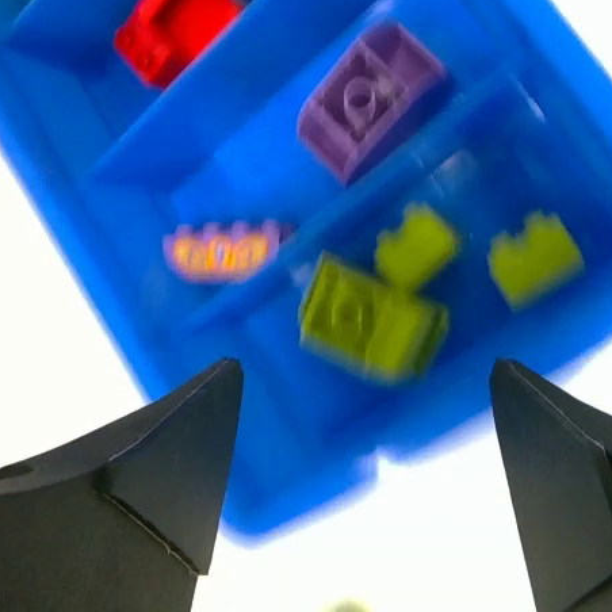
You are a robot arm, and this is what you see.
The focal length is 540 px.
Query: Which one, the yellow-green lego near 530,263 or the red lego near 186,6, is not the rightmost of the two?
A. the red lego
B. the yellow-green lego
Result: A. the red lego
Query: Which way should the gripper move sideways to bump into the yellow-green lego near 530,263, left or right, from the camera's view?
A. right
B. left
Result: A. right
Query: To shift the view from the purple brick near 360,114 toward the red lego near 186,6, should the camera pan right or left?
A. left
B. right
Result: A. left
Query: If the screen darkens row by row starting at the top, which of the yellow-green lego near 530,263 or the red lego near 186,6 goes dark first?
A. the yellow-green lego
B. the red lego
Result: B. the red lego
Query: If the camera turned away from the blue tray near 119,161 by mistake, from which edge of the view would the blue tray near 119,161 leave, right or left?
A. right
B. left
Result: B. left
